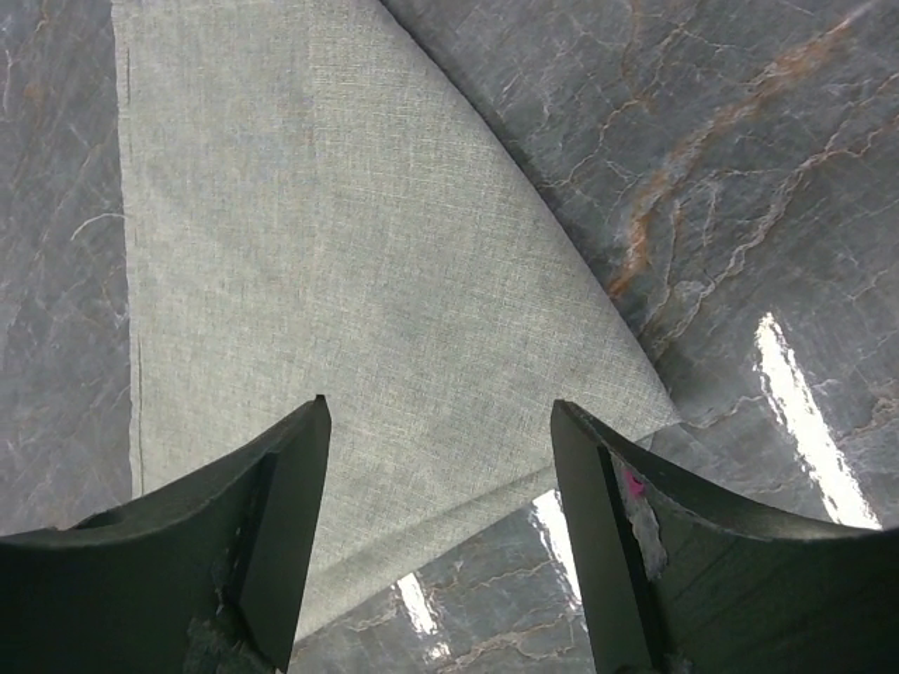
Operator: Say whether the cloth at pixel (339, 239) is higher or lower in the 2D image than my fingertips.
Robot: Higher.
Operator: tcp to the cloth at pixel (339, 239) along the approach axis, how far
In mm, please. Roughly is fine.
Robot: 130 mm.
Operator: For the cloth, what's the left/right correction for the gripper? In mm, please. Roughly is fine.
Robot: Left by 50 mm.
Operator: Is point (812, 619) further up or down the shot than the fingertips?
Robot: Down.
